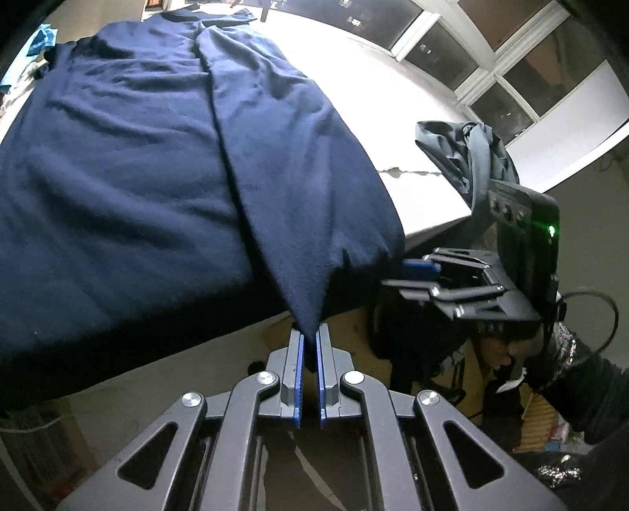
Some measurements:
> Give the depth of pixel [214, 67] relative to the camera.
(A) 21.5 inches (B) 12.1 inches (C) 38.3 inches (D) 6.8 inches
D
> Give the depth of pixel [180, 243] relative to the camera.
(A) 4.6 inches (B) 14.4 inches (C) 8.1 inches (D) 25.5 inches
A
> Give the depth of pixel [306, 99] relative to the camera.
(A) 3.7 inches (B) 7.8 inches (C) 5.4 inches
B
> Give the depth of pixel [372, 387] relative to the camera.
(A) 5.5 inches (B) 2.6 inches (C) 11.3 inches
B
